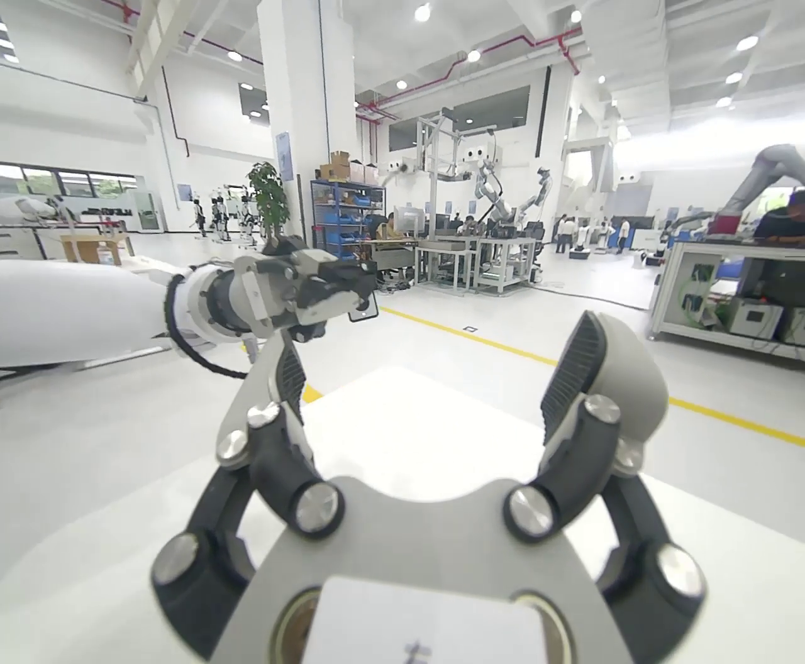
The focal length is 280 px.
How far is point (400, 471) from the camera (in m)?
0.43
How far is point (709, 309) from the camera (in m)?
2.59
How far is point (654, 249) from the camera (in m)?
5.62
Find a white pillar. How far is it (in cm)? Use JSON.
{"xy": [309, 68], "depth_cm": 424.8}
